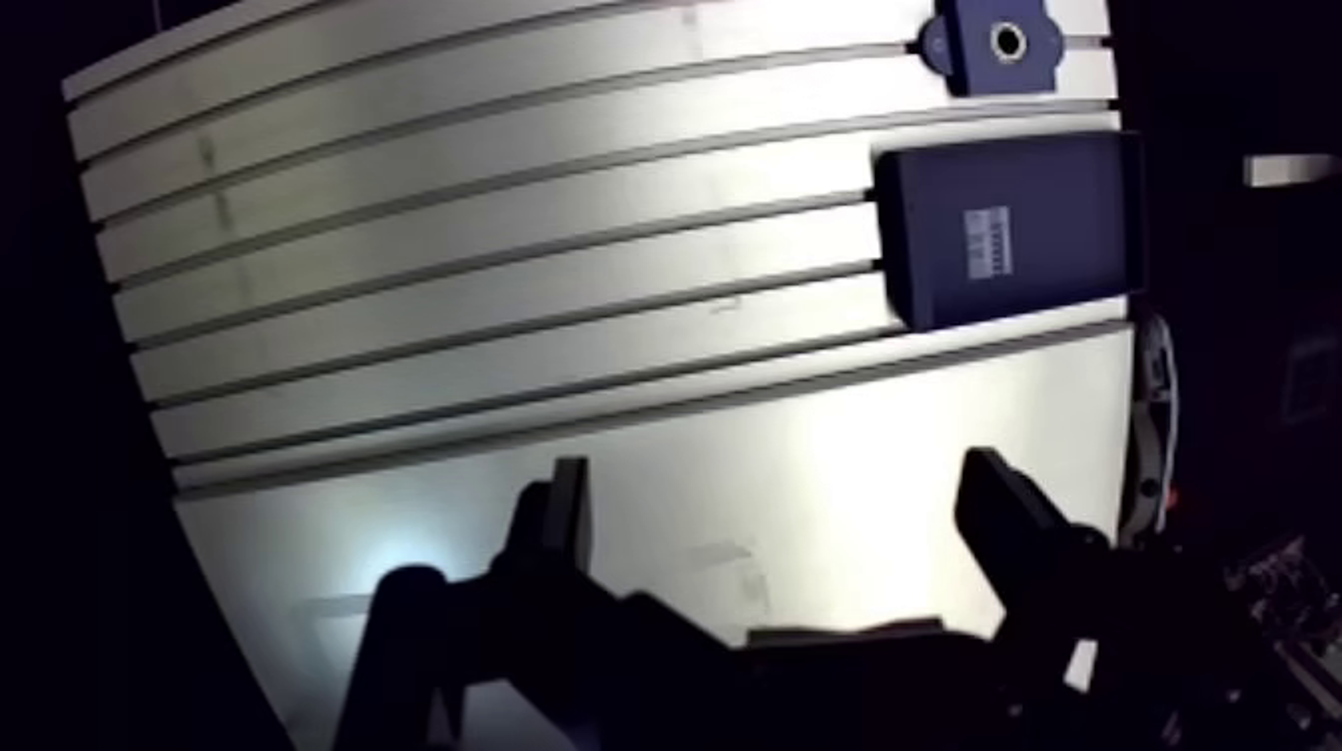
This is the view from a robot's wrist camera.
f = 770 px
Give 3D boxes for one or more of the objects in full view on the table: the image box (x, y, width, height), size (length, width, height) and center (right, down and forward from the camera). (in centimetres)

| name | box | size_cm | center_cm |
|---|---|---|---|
| dark blue box | [875, 132, 269, 200] | [22.8, 12.8, 3.1] | [25.8, -10.7, 50.6] |

